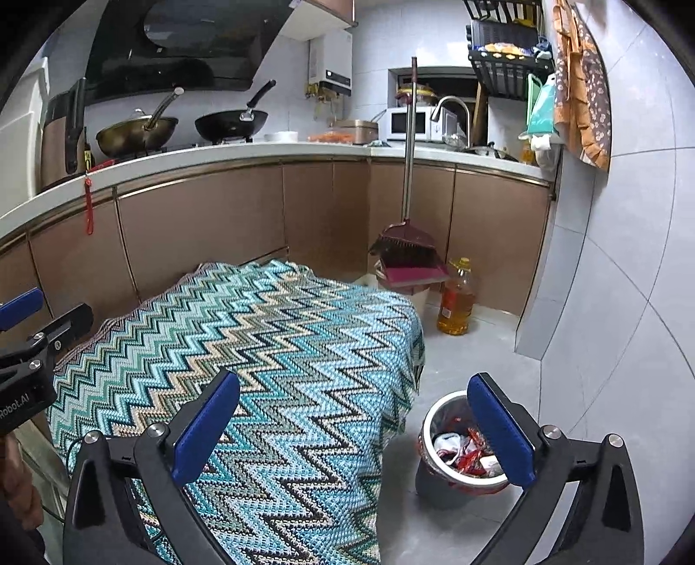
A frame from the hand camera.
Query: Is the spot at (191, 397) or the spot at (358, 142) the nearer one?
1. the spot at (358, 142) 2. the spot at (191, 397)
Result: 2
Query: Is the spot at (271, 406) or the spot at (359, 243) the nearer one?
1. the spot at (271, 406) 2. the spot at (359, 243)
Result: 1
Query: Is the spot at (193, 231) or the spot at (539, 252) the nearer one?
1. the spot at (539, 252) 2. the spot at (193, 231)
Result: 2
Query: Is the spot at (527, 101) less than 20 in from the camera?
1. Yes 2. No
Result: 2
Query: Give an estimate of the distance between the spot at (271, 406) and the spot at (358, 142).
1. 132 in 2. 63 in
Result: 2
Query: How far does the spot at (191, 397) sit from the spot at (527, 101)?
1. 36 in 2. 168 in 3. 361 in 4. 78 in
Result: 4
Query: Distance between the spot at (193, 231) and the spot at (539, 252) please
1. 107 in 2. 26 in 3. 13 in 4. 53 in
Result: 4
